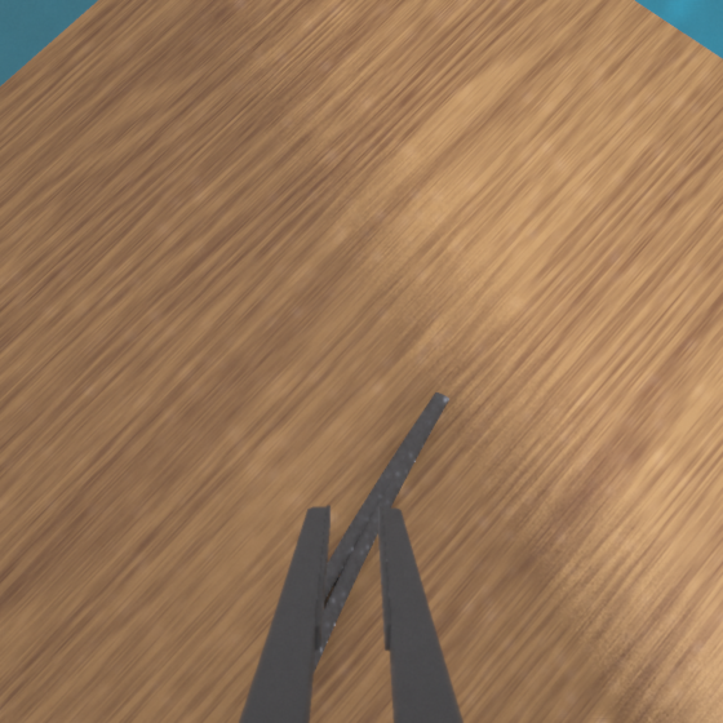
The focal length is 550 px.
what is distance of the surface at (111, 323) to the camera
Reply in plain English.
That's 18.4 cm.
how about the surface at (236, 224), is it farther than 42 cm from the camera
Nope
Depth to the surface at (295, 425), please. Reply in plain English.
Estimated at 17.4 cm.
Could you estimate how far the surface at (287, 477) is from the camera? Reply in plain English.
Around 17.1 cm.
